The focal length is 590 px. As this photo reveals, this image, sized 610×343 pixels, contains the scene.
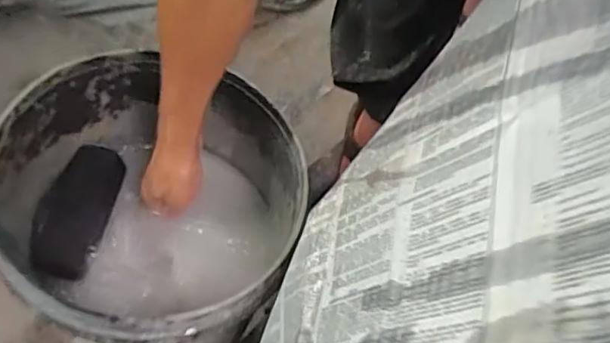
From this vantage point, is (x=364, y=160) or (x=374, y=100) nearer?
(x=364, y=160)

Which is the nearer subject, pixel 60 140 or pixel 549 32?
pixel 549 32

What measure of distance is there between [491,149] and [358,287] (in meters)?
0.117

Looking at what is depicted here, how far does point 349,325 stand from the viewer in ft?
1.147

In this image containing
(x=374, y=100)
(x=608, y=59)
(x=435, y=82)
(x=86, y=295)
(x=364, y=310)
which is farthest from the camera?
(x=374, y=100)

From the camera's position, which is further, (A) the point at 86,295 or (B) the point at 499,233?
(A) the point at 86,295

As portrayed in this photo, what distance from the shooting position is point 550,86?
0.941ft

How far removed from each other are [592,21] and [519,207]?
4.22 inches

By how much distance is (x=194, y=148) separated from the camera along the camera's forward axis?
2.017 ft

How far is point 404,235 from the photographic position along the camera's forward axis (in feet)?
1.094

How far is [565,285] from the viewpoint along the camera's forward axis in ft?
0.737

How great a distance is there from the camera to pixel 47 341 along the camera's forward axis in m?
1.118

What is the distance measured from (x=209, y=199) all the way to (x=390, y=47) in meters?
0.301

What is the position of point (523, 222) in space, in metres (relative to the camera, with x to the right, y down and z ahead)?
(0.096, 0.022, 0.261)

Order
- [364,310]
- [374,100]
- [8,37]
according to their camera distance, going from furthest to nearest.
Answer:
[8,37]
[374,100]
[364,310]

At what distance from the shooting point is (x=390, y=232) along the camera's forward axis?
1.142 ft

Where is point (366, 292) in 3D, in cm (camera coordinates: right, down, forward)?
(3.6, 7.1, 34.9)

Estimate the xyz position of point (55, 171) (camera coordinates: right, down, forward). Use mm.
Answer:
(-283, 0, 666)

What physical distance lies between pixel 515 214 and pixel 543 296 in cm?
4.7

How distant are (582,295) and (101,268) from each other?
0.547 m

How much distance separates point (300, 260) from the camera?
446mm

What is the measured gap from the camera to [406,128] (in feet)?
1.274

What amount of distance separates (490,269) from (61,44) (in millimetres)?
1376
